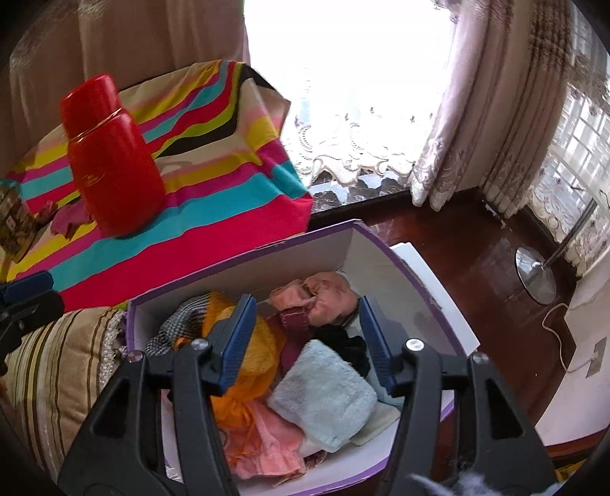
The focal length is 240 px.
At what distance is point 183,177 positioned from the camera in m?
0.357

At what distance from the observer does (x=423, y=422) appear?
0.139 ft

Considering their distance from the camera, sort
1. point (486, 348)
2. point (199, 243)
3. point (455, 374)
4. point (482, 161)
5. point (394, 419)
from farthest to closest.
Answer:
point (482, 161)
point (486, 348)
point (199, 243)
point (394, 419)
point (455, 374)

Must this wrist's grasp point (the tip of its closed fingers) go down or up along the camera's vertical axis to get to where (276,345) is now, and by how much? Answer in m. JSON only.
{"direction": "down", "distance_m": 0.077}

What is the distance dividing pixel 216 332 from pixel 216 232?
0.706 feet

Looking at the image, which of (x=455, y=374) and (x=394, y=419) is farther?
(x=394, y=419)

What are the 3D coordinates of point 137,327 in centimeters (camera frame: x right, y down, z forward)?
(-18.4, 9.6, 19.1)

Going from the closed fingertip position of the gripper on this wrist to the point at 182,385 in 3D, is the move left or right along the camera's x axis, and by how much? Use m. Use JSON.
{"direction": "left", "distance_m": 0.039}

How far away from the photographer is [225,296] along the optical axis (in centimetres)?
25.2

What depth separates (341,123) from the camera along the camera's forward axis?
84.3cm

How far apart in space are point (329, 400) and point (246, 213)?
240mm

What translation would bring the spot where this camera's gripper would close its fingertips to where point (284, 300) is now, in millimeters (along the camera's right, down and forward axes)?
(-29, 33, 131)

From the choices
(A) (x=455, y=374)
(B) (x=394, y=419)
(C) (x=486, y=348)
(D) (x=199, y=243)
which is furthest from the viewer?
(C) (x=486, y=348)

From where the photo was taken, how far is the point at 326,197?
1.140m

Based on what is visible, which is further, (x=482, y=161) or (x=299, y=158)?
(x=482, y=161)

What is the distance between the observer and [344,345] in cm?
23.4

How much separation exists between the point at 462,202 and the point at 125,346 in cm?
173.1

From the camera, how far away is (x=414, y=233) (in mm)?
1139

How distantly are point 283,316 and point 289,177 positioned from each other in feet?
0.656

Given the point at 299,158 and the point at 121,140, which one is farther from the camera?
the point at 299,158

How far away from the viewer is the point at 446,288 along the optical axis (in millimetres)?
951

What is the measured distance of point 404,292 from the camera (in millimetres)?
248

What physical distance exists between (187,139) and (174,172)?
108 mm

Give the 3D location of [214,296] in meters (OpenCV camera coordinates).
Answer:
(-0.101, 0.062, 0.234)

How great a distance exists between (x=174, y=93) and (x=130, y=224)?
0.466 m

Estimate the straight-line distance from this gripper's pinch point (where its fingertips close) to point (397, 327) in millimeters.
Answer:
55

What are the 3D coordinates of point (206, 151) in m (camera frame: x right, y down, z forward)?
(-0.201, -0.172, 0.411)
